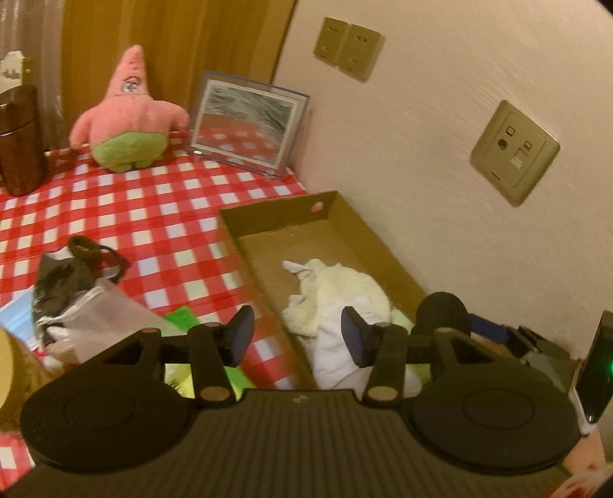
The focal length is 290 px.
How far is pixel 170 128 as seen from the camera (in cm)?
49.6

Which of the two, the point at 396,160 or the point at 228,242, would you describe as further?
the point at 396,160

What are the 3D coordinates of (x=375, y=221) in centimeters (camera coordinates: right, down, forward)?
(12.2, -3.2, 43.8)

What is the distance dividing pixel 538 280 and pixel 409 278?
188 mm

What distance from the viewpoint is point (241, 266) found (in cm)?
32.2

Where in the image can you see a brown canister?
[17,141]

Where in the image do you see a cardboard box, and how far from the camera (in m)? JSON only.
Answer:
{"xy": [252, 245], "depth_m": 0.426}

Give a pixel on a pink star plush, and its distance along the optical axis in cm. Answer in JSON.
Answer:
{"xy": [128, 114], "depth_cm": 39.1}

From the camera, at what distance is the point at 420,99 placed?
1.053ft

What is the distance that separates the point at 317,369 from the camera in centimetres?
28.1

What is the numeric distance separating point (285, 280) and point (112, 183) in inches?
14.07

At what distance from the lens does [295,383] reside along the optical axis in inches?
11.75

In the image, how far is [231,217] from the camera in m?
0.39

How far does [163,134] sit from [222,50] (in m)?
0.24

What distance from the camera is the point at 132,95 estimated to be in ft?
1.32

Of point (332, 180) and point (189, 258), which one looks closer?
point (189, 258)

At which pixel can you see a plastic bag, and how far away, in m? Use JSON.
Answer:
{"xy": [95, 318], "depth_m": 0.211}

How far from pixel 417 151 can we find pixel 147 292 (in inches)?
15.70

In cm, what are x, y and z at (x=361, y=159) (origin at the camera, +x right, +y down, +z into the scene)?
(10.1, -13.4, 44.0)

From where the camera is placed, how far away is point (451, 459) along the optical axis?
0.04 m

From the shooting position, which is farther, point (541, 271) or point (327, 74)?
point (327, 74)

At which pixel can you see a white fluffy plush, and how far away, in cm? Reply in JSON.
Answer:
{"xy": [337, 290], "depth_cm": 34.1}
